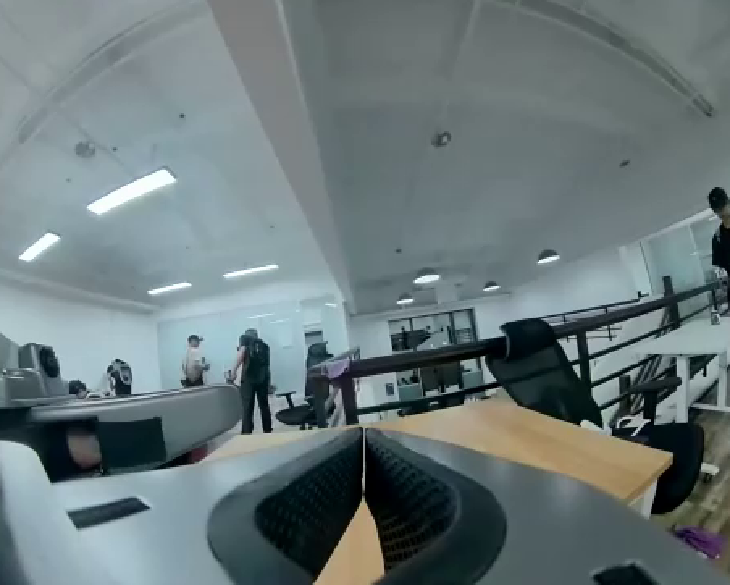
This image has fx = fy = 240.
Let me know the depth of point <370, 223>. A rough figure will do. About 14 ft from the camera.
How far away from the viewer does point <285, 288> sit? A rough figure will do. It's 18 ft away.
Is the camera closer to the table at <545, 446> than to point <307, 332>? (Y/N) Y.
Who's farther from the camera here, point <423, 151> or point <181, 256>? Point <181, 256>, by depth.
